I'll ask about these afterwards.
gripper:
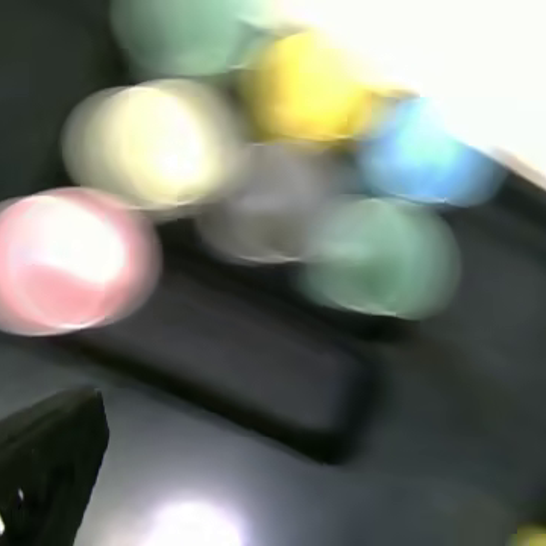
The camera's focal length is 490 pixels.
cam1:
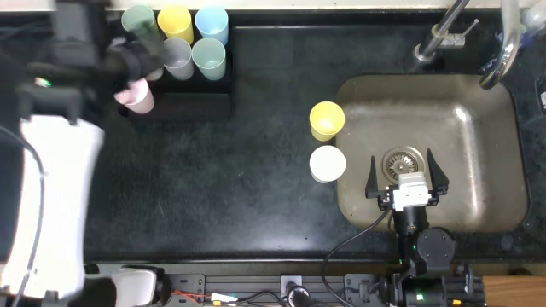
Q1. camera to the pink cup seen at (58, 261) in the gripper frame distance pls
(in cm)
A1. 27.0cm

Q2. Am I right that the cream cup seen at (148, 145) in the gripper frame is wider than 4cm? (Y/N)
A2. Y

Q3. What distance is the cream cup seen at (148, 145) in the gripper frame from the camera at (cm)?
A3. 29.2cm

